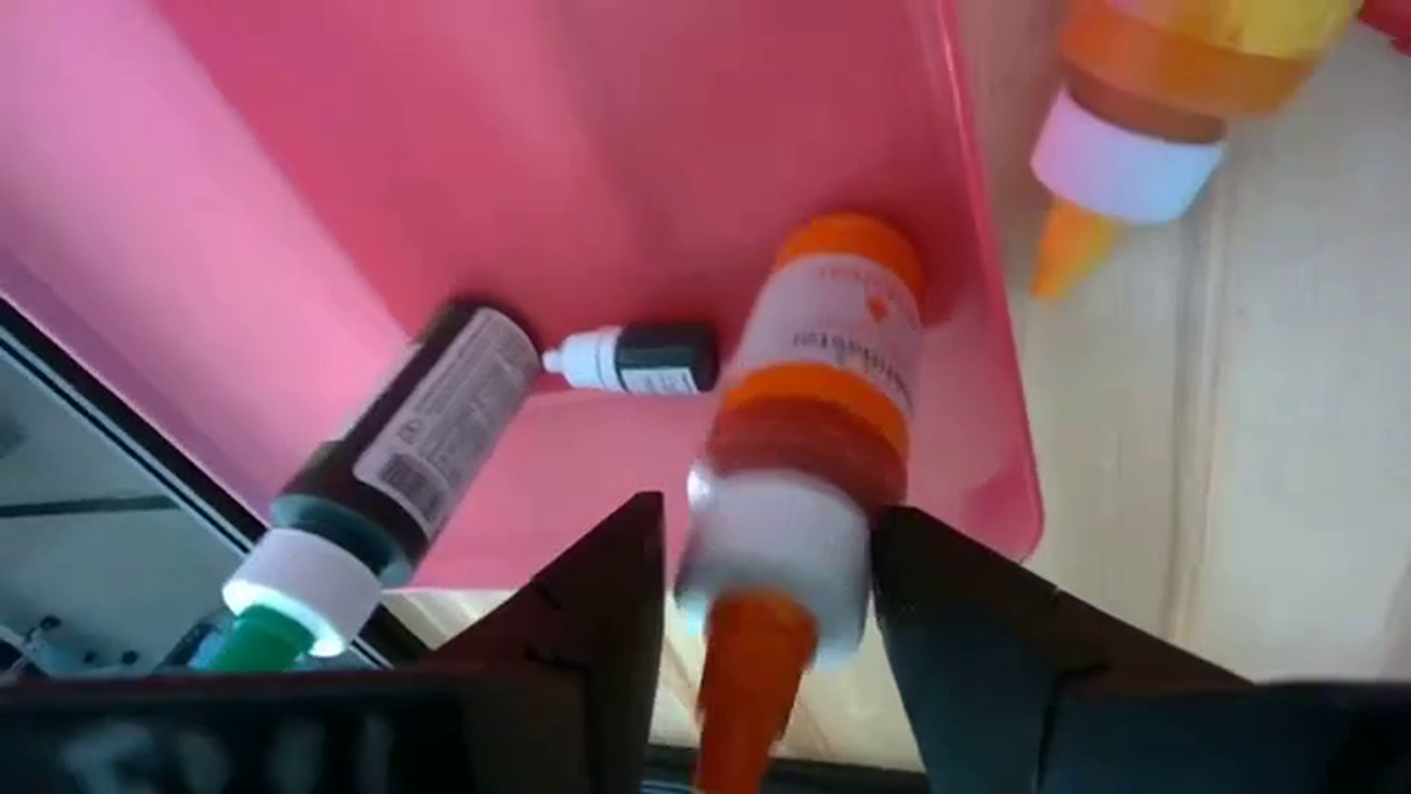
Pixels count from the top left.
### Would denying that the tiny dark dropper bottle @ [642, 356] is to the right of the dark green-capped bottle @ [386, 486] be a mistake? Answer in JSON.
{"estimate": "yes"}

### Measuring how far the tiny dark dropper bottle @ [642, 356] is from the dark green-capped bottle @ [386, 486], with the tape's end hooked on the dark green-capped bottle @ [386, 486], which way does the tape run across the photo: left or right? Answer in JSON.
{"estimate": "right"}

